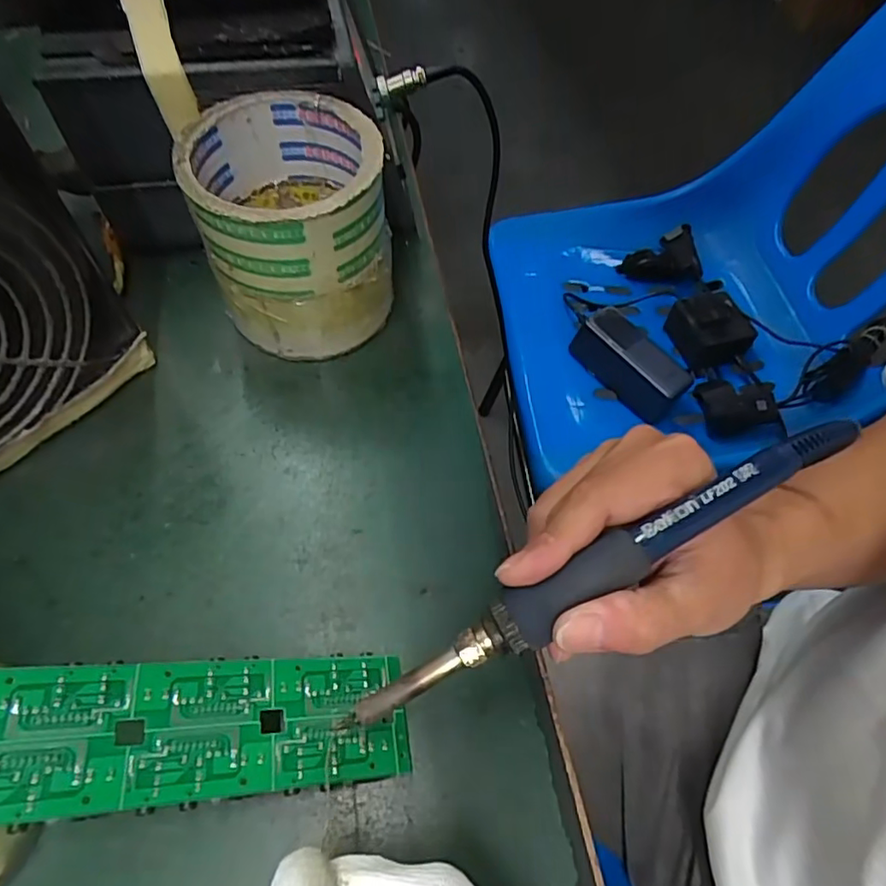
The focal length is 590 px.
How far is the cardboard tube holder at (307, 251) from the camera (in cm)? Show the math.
Endpoints: (288, 90), (288, 359)
True span ≈ 13.1 cm
Span in pixels = 359 − 90 = 269 px
Depth = focal length × true span / span in pixels = 590 × 13.1 / 269 = 28.7 cm
